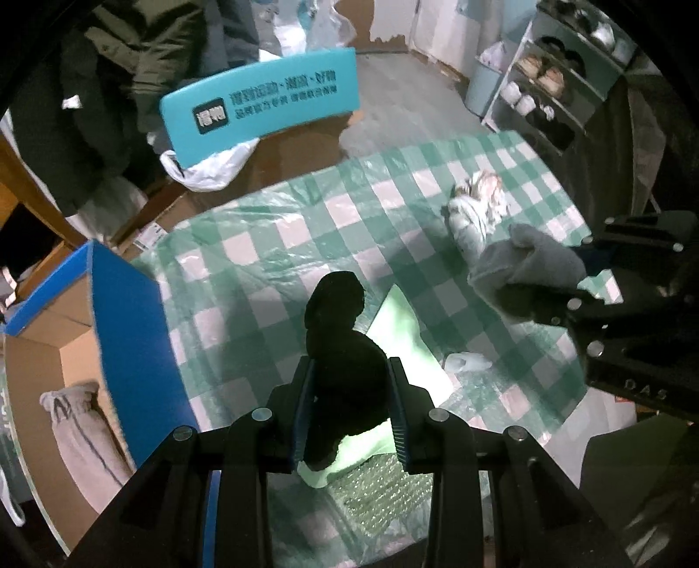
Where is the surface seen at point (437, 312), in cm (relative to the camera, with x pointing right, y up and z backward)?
(9.3, -1.9, -26.7)

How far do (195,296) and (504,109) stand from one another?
1.324m

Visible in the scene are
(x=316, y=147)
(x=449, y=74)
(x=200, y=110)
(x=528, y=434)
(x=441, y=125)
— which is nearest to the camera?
(x=528, y=434)

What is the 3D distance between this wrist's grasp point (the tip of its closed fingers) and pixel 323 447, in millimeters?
43

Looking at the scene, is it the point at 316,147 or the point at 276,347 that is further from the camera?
the point at 316,147

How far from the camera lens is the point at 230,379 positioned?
209 mm

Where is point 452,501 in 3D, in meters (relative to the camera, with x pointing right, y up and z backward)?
(0.024, -0.047, -0.044)

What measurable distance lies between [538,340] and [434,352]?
0.143m

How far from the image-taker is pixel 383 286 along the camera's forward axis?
0.270m

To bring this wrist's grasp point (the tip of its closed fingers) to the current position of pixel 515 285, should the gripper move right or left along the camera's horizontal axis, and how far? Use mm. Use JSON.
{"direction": "right", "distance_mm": 86}

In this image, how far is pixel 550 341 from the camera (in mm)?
258

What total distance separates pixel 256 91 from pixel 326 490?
0.521m

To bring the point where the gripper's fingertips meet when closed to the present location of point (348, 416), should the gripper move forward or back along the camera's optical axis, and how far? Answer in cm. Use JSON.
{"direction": "back", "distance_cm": 2.4}

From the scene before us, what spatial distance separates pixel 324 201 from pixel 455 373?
0.227m

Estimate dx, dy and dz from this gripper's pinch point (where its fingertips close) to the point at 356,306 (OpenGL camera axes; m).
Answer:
(0.005, 0.029, -0.002)

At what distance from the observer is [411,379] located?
241mm

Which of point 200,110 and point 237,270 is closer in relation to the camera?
point 237,270

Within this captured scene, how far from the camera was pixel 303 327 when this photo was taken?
24.3 centimetres

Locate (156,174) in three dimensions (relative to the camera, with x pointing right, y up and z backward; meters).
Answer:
(-0.558, 0.348, -0.576)

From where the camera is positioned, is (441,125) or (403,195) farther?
(441,125)

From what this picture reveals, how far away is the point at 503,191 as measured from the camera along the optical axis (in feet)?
1.069

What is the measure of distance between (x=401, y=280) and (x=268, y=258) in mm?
137

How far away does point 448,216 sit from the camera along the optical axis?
0.993ft

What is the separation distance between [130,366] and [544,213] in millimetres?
521

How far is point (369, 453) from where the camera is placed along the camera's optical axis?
205 mm

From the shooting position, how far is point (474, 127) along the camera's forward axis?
3.078 ft

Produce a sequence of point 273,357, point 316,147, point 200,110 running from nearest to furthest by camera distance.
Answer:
point 273,357 < point 200,110 < point 316,147
